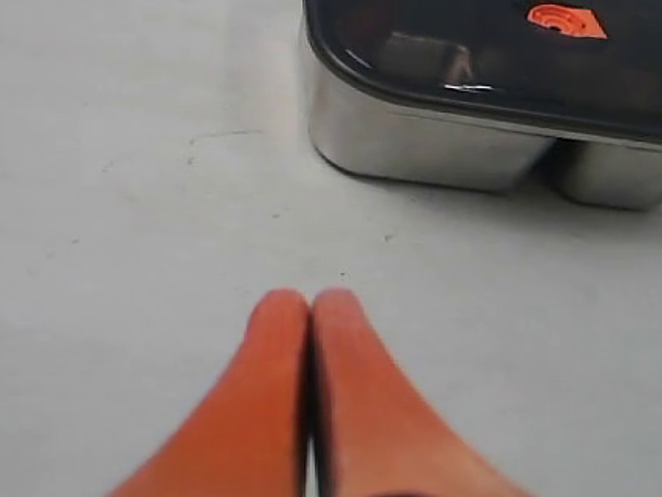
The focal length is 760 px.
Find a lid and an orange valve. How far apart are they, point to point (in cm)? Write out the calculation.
Lid: at (431, 19), depth ≈ 35.5 cm
Orange valve: at (571, 20), depth ≈ 38.7 cm
Difference in the image plane ≈ 7.7 cm
Depth difference = 38.7 − 35.5 = 3.2 cm
Total distance = √(difference in the image plane² + depth difference²) = √(7.7² + 3.2²) = 8.3 cm
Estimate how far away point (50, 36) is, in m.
0.38
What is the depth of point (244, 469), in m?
0.07
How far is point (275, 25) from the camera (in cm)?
43.7
